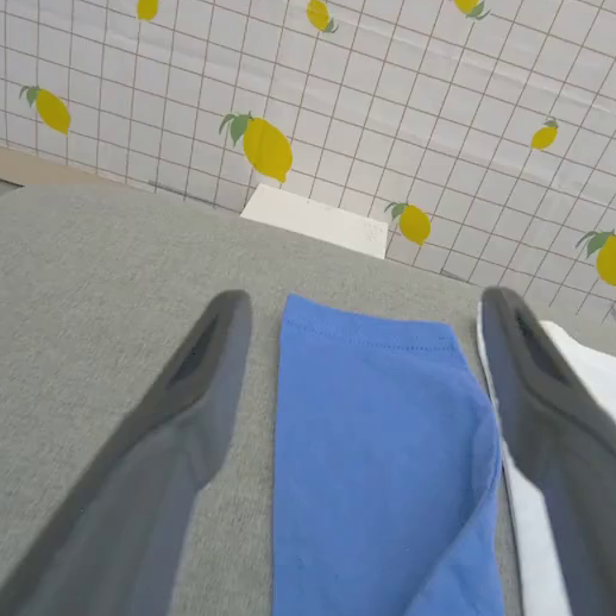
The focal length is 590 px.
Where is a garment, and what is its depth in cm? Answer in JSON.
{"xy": [388, 457], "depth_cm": 27.2}
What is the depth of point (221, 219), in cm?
43.7
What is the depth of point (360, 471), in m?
0.26
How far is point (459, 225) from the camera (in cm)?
94.9
